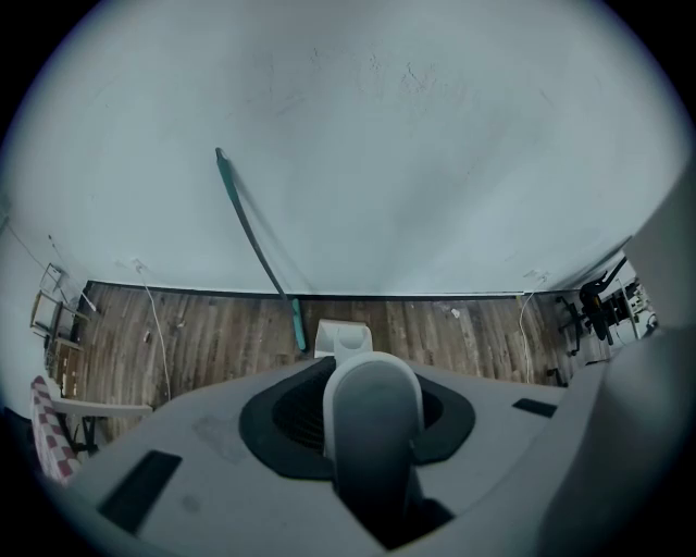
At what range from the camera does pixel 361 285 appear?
2.467 feet

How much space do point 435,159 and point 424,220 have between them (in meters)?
0.175

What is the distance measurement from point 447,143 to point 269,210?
1.449ft

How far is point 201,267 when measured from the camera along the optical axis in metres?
0.564

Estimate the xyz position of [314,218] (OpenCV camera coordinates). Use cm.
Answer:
(-10.0, -16.0, 42.0)

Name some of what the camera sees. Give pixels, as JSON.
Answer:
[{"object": "pan", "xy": [343, 336]}]

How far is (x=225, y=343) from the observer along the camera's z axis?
0.724 metres

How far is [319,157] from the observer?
28.4 cm

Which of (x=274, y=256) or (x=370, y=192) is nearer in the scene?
(x=370, y=192)

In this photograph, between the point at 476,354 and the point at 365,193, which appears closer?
the point at 365,193

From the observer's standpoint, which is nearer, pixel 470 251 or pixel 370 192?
pixel 370 192

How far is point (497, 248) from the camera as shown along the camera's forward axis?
521 millimetres

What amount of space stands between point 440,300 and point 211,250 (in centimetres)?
116.4

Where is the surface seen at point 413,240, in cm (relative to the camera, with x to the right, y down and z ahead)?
(19.9, -11.9, 50.5)

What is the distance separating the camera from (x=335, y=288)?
30.30 inches

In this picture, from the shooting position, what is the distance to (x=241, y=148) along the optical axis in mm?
241

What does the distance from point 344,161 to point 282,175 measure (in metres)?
0.138

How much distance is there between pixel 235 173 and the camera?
284 mm
